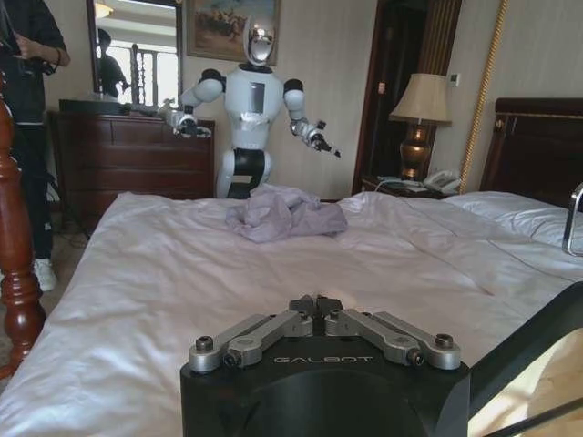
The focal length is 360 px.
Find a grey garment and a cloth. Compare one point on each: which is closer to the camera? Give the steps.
Grey garment: pixel (278, 213), depth ≈ 123.3 cm
Cloth: pixel (29, 147), depth ≈ 172.2 cm
Compare the depths: 123.3 < 172.2
Answer: grey garment
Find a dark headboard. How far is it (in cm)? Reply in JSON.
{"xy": [535, 158], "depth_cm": 193.4}
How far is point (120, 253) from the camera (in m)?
1.000
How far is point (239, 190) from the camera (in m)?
2.145
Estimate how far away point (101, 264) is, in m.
0.917
